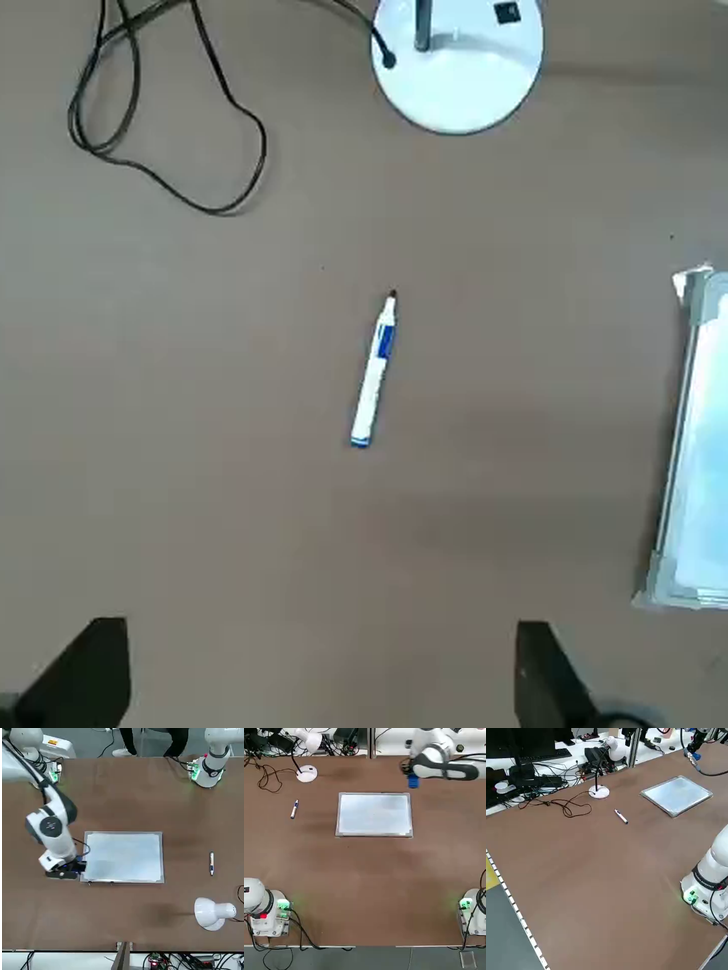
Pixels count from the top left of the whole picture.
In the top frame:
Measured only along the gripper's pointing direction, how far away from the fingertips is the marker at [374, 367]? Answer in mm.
Still 407 millimetres.
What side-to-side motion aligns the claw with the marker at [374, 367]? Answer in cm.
From here, 1.2 centimetres right.
